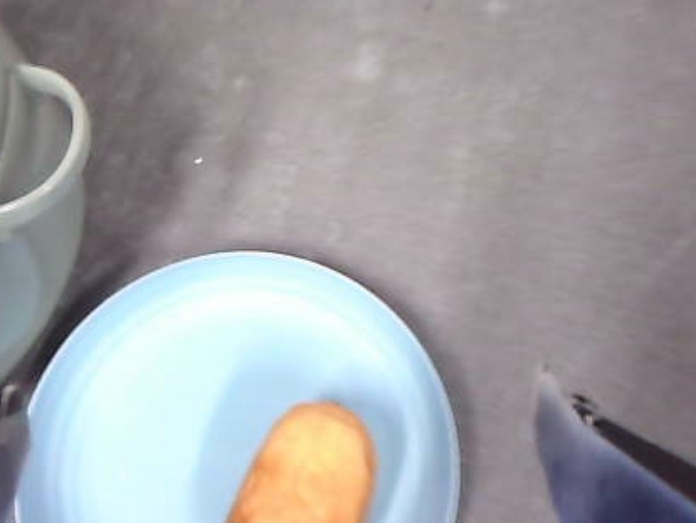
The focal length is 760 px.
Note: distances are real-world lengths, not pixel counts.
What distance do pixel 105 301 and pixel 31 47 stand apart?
195 mm

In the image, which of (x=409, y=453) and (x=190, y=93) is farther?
(x=190, y=93)

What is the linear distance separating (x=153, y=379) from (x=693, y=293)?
0.895ft

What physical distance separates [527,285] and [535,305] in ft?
0.038

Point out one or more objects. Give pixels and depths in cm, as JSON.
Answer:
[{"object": "plate", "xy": [155, 365], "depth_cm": 37.3}]

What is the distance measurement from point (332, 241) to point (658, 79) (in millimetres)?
208

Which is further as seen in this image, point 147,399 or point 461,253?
point 461,253

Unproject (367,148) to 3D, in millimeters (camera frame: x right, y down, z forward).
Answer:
(11, -64, 430)

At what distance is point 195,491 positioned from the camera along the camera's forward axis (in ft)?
1.156

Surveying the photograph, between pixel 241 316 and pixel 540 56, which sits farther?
pixel 540 56

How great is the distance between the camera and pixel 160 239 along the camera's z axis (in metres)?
0.408

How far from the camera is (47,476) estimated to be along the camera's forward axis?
0.344 meters

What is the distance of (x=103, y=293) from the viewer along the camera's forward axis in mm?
395

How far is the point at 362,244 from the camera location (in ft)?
1.336

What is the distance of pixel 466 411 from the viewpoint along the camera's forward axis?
373 millimetres

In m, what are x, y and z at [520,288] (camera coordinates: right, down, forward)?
(0.088, 0.014, 0.398)

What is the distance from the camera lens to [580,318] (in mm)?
391

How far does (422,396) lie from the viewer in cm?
36.2
